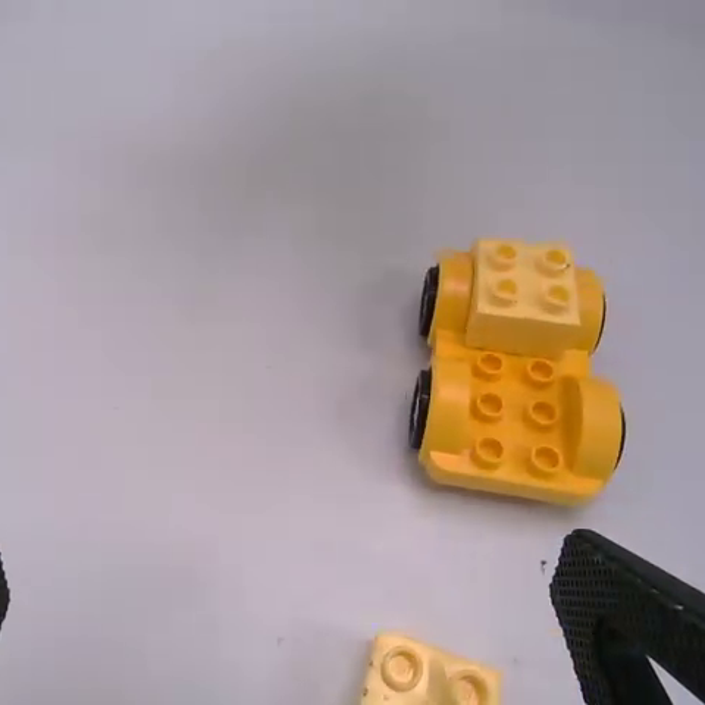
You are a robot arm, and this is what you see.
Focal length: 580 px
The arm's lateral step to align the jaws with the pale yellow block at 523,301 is 7.8 cm right.
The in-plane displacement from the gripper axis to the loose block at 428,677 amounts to 3.6 cm right and 6.0 cm down.
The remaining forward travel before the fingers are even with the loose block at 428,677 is 2.1 cm.
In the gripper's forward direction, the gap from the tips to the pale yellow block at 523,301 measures 10.2 cm.
